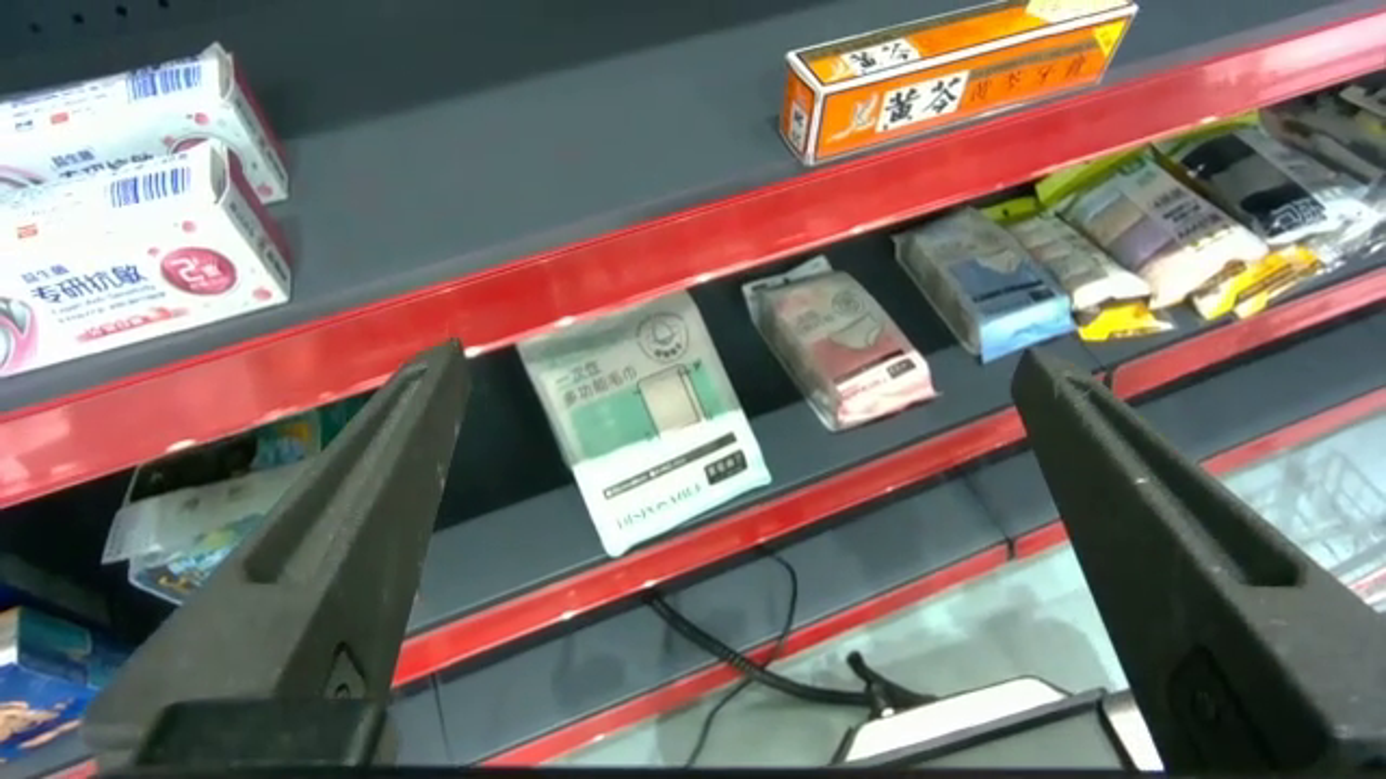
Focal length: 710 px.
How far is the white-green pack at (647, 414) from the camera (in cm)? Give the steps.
Actual size ≈ 16.7 cm
Edge pixels: (564, 452), (726, 380)
Size in pixels = √((726 − 564)² + (452 − 380)²) = 177 px
Depth = focal length × actual size / size in pixels = 710 × 16.7 / 177 = 67.0 cm
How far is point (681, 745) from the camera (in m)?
1.112
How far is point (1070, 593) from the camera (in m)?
1.283
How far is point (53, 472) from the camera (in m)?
0.323
